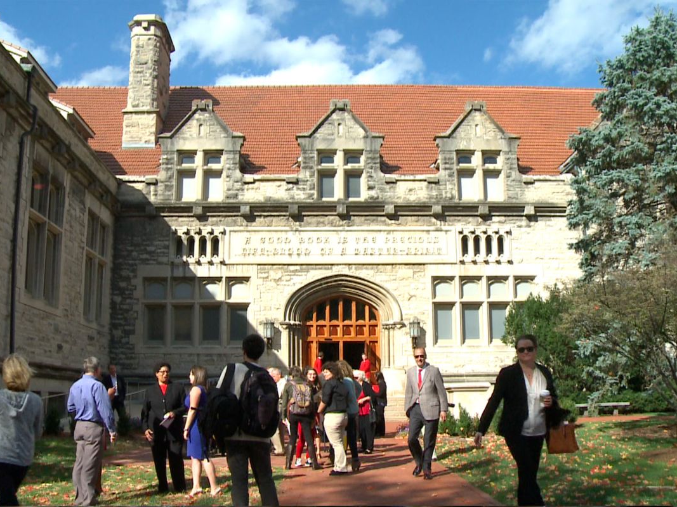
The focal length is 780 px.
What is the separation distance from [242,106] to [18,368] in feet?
67.1

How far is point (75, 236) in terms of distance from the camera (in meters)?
17.5

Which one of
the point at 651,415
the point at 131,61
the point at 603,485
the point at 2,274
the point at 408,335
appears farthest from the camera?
the point at 131,61

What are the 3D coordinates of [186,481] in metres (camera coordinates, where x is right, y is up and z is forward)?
(-1.87, -2.81, 9.54)

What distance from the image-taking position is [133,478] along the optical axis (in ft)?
31.9

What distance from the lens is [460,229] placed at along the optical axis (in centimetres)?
2058

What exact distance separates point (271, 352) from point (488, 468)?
1071cm

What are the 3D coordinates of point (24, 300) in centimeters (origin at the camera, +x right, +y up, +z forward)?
(-585, -87, 1439)

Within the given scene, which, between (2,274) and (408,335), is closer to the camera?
(2,274)

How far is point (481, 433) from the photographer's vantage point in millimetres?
6256

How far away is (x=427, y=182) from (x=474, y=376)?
5235 millimetres

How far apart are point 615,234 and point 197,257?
33.9 feet

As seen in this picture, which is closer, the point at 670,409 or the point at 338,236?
the point at 670,409

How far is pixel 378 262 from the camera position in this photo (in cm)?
2030

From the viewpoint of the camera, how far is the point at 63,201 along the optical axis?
1668 cm

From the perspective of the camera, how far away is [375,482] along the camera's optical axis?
9.24 meters

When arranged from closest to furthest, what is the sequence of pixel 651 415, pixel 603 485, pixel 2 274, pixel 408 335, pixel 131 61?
1. pixel 603 485
2. pixel 2 274
3. pixel 651 415
4. pixel 408 335
5. pixel 131 61

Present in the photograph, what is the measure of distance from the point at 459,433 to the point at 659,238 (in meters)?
4.92

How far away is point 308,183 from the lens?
20.7 meters

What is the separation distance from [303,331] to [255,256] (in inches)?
92.5

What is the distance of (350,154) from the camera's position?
69.3 ft

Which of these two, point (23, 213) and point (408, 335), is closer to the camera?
point (23, 213)

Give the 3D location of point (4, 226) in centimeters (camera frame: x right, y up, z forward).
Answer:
(-588, 47, 1360)
